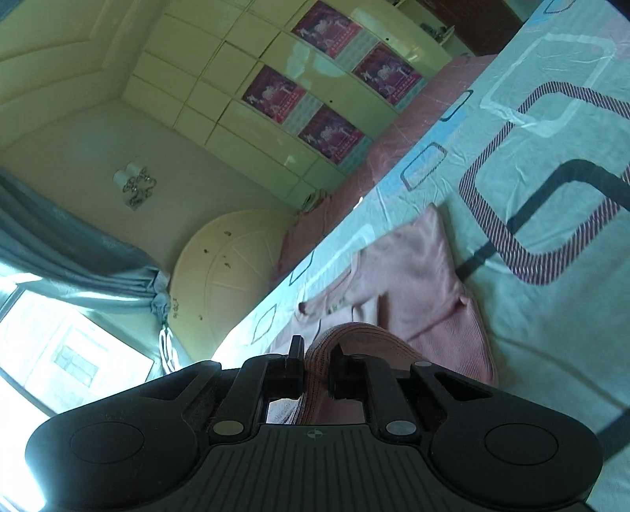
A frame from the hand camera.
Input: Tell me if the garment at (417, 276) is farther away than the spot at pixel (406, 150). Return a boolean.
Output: False
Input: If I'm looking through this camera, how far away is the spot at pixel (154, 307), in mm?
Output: Somewhere near 1356mm.
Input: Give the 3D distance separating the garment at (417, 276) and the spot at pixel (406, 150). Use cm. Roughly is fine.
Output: 117cm or so.
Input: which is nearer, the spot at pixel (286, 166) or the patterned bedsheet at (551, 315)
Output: Going with the patterned bedsheet at (551, 315).
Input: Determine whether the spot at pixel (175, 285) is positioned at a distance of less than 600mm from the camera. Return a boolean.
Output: False
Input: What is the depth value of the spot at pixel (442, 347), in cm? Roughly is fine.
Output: The spot at pixel (442, 347) sits about 26cm away.
